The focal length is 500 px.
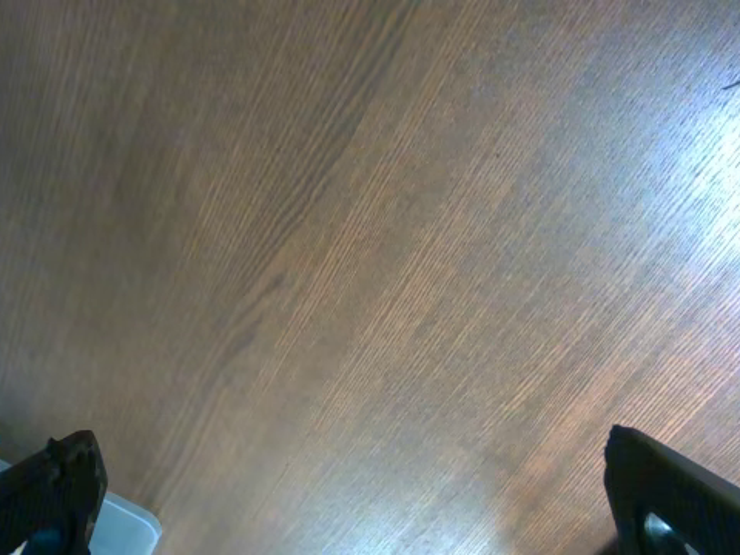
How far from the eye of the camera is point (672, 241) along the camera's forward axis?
0.308 meters

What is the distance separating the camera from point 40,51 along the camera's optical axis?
315 mm

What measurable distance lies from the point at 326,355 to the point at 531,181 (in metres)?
0.181

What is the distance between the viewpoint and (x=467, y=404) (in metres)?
0.360

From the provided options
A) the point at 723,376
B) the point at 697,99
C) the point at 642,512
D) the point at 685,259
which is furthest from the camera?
the point at 723,376

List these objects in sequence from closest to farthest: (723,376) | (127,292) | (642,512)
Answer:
(642,512), (723,376), (127,292)

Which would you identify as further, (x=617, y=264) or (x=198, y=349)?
(x=198, y=349)

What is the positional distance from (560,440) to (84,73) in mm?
410

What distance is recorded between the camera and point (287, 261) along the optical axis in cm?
34.2

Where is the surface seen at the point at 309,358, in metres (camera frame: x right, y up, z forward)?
(-0.045, -0.059, 0.364)

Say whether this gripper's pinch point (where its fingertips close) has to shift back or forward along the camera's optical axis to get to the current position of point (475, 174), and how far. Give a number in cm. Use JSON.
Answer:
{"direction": "forward", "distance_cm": 21.4}

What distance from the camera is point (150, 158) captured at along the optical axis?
32.9 cm

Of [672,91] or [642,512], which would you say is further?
[672,91]

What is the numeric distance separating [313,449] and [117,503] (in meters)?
0.195

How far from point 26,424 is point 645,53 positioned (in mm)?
535

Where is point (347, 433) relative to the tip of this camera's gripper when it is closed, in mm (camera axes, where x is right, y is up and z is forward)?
(-12, -85, 286)

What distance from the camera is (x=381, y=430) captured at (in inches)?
14.79

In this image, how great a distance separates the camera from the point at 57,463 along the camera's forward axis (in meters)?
0.080

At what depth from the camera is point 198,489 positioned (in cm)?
41.7

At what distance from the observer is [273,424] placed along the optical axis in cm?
38.6

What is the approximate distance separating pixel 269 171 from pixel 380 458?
0.228 meters

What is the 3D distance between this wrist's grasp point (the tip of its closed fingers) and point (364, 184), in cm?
24.3

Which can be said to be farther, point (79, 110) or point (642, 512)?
point (79, 110)

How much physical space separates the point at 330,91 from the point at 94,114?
0.533 ft

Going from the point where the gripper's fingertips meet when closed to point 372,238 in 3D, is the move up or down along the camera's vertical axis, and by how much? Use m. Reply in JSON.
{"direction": "up", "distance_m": 0.060}

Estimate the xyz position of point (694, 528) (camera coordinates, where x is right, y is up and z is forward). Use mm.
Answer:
(44, -34, 70)

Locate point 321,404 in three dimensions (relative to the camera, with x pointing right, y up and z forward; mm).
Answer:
(-37, -96, 375)
